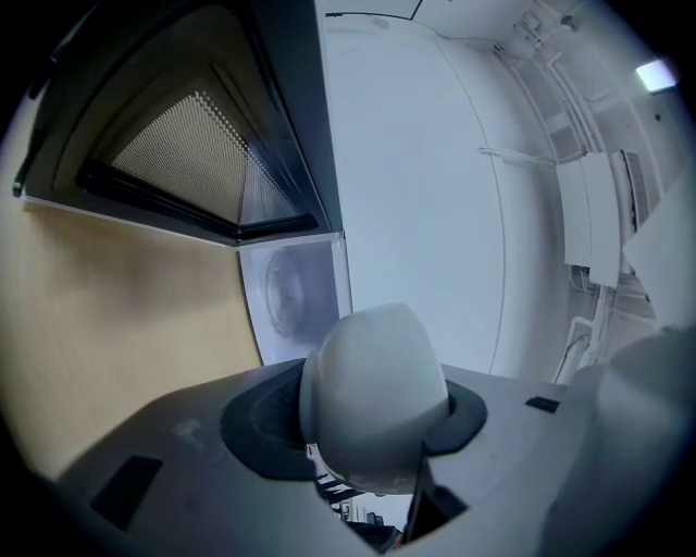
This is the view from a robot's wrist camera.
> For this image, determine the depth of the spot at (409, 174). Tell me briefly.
80.7 centimeters, roughly.
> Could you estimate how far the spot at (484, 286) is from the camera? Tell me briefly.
Depth: 91.6 centimeters.
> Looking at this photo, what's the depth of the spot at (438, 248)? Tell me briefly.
Roughly 87.2 centimeters from the viewpoint.
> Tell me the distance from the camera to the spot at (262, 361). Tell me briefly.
Looks like 34.3 centimeters.
